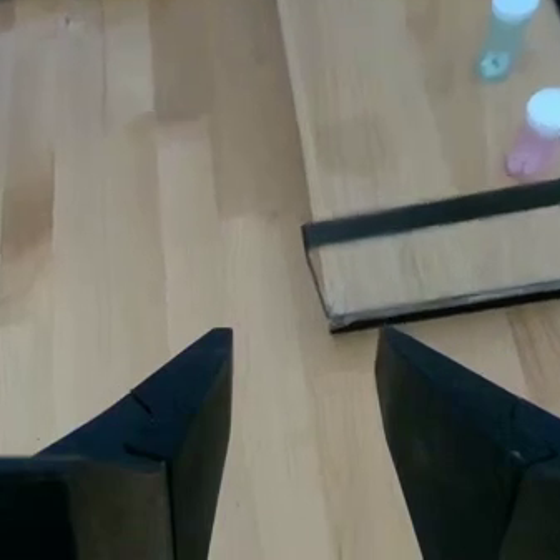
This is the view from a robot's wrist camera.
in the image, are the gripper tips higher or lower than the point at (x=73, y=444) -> higher
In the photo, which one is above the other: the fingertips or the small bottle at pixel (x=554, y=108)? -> the small bottle at pixel (x=554, y=108)
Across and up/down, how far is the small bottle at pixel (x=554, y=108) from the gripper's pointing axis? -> right 150 mm / up 37 mm
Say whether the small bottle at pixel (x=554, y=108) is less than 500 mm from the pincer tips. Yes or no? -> yes
